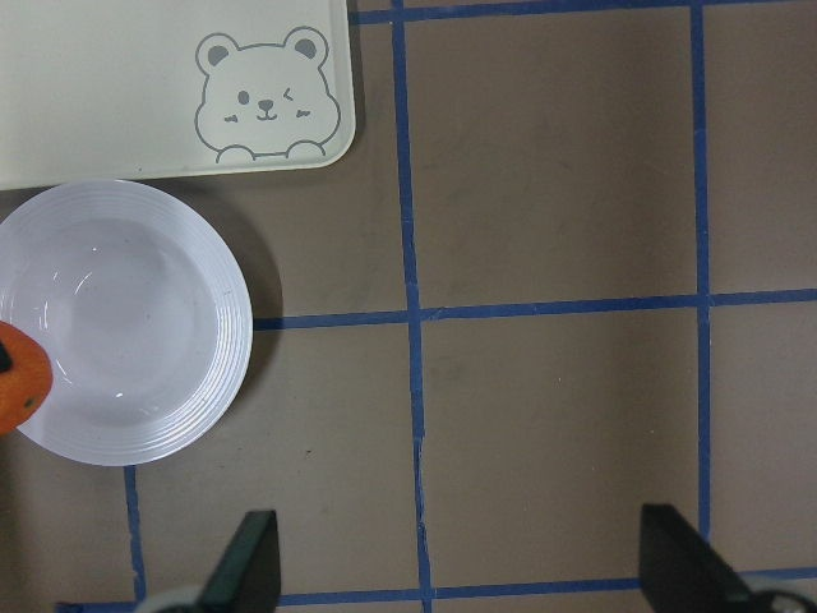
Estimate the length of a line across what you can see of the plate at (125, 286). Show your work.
Actual size ≈ 22.0 cm
Edge pixels: (102, 180), (150, 459)
Size in the image = √((150 − 102)² + (459 − 180)²) = 283 px
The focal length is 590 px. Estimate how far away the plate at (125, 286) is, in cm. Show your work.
Distance from the camera = focal length × actual size ÷ size in the image = 590 × 22.0 ÷ 283 = 45.9 cm
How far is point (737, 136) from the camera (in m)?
0.475
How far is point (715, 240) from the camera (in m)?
0.482
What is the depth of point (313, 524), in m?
0.503
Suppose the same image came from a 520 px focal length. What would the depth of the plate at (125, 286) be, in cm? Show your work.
Distance from the camera = focal length × actual size ÷ size in the image = 520 × 22.0 ÷ 283 = 40.4 cm
